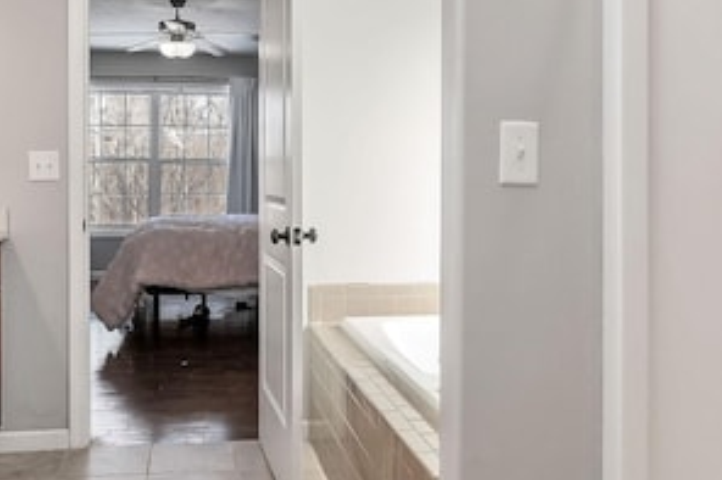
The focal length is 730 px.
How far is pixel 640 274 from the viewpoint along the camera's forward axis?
1416 millimetres

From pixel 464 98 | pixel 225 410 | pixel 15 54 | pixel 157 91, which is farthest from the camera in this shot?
pixel 157 91

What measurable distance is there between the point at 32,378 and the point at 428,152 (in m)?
2.01

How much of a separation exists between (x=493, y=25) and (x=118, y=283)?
13.0 ft

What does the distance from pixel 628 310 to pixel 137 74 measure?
678 cm

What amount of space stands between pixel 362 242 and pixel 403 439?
4.95 feet

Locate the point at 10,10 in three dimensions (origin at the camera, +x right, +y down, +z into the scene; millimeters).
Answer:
(-1495, -979, 2872)

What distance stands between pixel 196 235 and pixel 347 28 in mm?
2283

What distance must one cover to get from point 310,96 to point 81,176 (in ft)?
3.53

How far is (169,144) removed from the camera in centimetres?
750

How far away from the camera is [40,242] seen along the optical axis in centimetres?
298

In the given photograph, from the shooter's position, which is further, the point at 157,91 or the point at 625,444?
the point at 157,91

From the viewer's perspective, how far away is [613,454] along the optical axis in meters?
1.45

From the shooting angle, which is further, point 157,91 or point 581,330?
point 157,91

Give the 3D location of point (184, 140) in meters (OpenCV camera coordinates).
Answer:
(-1.92, -1.08, 7.55)

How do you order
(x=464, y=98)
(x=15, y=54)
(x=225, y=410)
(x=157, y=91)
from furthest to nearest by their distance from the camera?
1. (x=157, y=91)
2. (x=225, y=410)
3. (x=15, y=54)
4. (x=464, y=98)

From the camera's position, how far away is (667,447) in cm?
146

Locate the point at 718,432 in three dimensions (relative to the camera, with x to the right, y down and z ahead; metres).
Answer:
(0.65, 0.35, 1.47)

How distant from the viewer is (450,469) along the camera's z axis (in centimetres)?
148

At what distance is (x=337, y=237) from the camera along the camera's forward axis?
329 centimetres

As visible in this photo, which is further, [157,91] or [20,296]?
[157,91]

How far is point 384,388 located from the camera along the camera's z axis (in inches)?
92.3

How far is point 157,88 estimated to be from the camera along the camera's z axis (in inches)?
291
